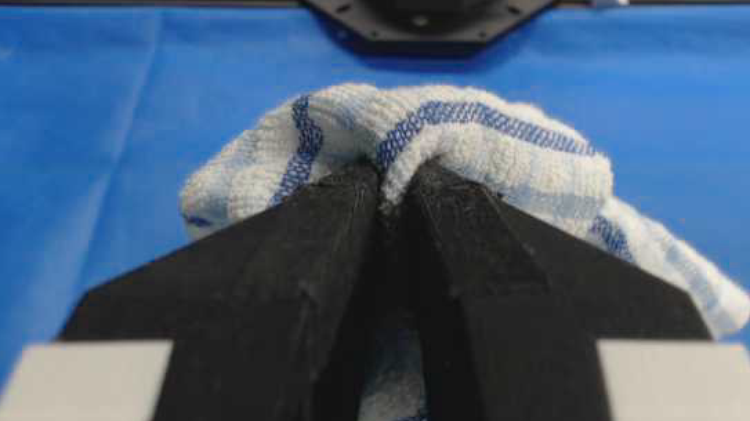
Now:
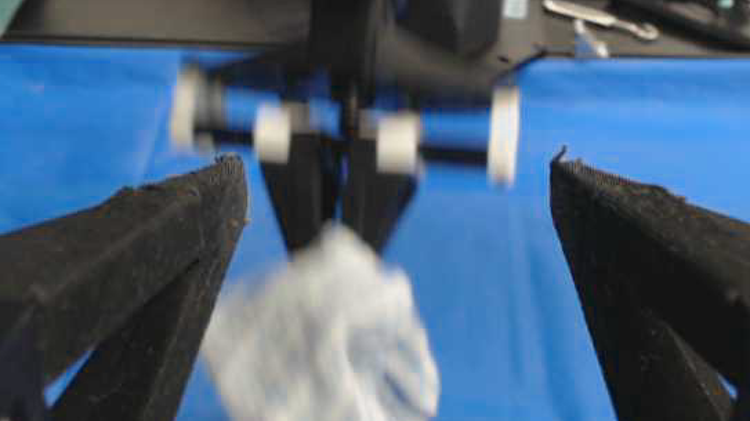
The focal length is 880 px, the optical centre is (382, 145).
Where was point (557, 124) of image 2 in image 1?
[573, 84]
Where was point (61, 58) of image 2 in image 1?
[32, 19]
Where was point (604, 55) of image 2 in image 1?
[623, 3]
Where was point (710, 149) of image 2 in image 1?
[741, 109]
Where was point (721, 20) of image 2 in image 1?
out of view
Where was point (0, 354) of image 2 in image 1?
on the gripper
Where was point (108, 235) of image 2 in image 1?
on the gripper
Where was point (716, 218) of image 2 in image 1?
on the gripper
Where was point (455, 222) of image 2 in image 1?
hidden
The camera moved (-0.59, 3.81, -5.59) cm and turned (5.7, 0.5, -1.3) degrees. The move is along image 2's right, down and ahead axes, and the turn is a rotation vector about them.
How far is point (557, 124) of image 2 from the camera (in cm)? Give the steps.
Match in image 1: (573, 84)
Lens distortion: small
With the camera's turn undone = (573, 84) rotated by (-5.7, -0.5, 1.3) degrees = (565, 176)
Parallax in y = 176 - 124 = 52 px
Pixels from centre = 176 - 145 = 31 px
Depth = (focal length * move down - pixels from centre * move ahead) / parallax = (880 * 3.81 - 31 * (-5.59)) / 52 = (3352.8 - (-173.29)) / 52 = 3526.09 / 52 = 67.8 cm
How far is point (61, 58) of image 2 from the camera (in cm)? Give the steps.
Match in image 1: (32, 19)
Lens distortion: small
With the camera's turn undone = (32, 19) rotated by (-5.7, -0.5, 1.3) degrees = (28, 99)
Parallax in y = 99 - 58 = 41 px
Pixels from centre = 99 - 145 = -46 px
Depth = (focal length * move down - pixels from centre * move ahead) / parallax = (880 * 3.81 - (-46) * (-5.59)) / 41 = (3352.8 - 257.14) / 41 = 3095.66 / 41 = 75.5 cm
